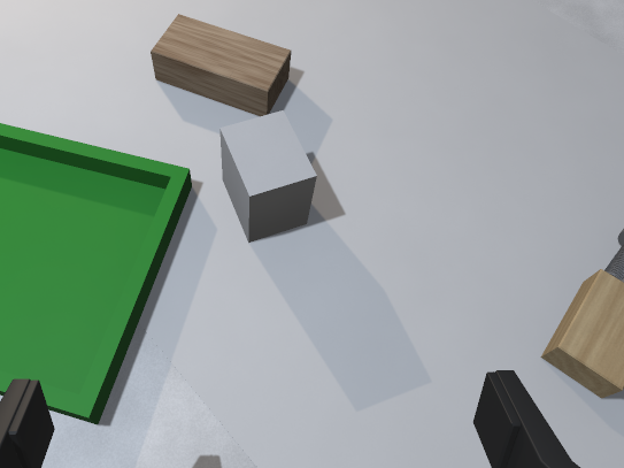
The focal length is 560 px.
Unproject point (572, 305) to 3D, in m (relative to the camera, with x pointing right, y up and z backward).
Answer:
(0.114, -0.031, -0.261)

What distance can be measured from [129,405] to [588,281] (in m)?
0.207

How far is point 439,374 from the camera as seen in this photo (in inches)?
9.60

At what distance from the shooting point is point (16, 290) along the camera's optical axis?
0.771 ft

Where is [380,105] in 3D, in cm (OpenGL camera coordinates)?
(3.7, 7.1, -31.2)

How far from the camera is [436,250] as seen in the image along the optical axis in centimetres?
27.2

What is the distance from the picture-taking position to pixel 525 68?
1.103 ft

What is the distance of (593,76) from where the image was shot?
0.338 metres

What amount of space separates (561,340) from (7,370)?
22.7 centimetres

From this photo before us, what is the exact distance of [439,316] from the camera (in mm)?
256

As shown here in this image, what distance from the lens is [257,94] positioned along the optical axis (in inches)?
11.20

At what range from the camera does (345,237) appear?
27.0 centimetres
